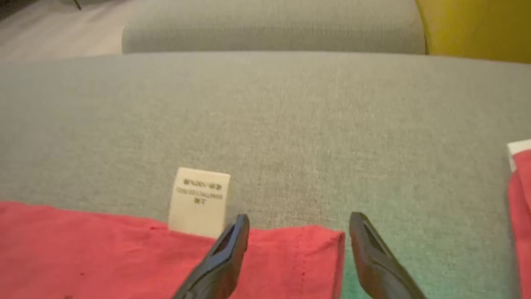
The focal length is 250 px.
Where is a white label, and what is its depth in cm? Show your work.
Position in the image: (200, 201)
Endpoints: (194, 234), (203, 170)
Apparent size = √((203 - 194)² + (234 - 170)²) = 65 px
Physical size ≈ 3.7 cm
Depth = focal length × physical size / apparent size = 250 × 3.7 / 65 = 14.2 cm
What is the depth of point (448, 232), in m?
0.144
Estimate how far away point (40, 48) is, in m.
1.329
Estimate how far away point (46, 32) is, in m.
1.460
